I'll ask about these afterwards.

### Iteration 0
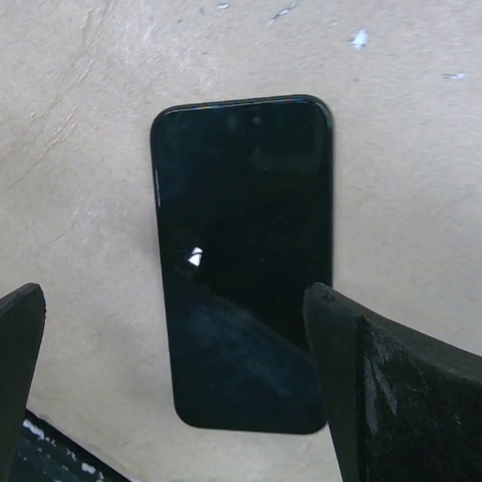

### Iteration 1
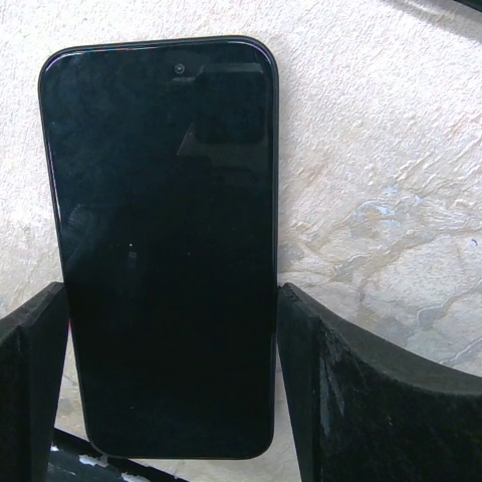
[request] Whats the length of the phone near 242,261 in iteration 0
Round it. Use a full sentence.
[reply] The real-world length of the phone near 242,261 in iteration 0 comes to approximately 15 centimetres.
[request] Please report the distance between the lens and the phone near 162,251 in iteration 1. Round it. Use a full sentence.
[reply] From the lens, the phone near 162,251 in iteration 1 is about 14 centimetres away.
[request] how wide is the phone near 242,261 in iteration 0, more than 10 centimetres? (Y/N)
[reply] N
